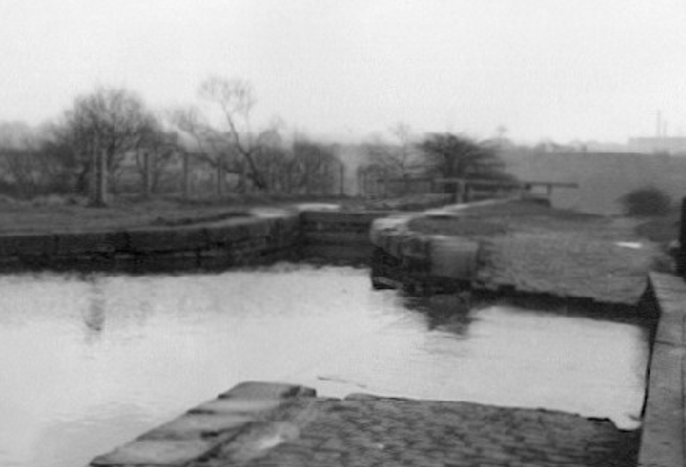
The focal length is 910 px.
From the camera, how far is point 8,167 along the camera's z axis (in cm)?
1797

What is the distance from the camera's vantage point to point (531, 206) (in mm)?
20275

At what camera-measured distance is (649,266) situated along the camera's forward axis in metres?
11.1

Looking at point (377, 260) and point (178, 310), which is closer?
point (178, 310)

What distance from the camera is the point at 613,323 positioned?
933cm

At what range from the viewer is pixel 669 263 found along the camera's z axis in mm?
11230

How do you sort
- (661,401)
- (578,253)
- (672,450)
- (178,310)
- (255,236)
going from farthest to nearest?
(255,236)
(578,253)
(178,310)
(661,401)
(672,450)

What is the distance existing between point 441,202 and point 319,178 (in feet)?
15.8

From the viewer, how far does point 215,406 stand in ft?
16.8

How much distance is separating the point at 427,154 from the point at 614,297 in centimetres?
1698

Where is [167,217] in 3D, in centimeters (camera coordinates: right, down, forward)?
(-296, -27, 1534)

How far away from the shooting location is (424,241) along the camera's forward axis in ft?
36.7

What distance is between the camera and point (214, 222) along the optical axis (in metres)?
14.4

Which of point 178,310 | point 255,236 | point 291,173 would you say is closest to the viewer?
point 178,310

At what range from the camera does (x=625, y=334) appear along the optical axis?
869 centimetres

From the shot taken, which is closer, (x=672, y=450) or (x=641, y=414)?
(x=672, y=450)

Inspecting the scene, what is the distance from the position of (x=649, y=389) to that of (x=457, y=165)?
69.1 feet

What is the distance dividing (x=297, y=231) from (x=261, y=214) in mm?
760

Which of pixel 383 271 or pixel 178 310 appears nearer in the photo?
pixel 178 310

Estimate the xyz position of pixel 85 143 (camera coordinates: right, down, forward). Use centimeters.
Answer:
(-569, -198, 2021)

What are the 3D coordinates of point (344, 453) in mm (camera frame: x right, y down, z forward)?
(9, 1088, 4494)

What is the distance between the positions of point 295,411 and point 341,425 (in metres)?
0.36

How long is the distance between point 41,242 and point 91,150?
7934 mm
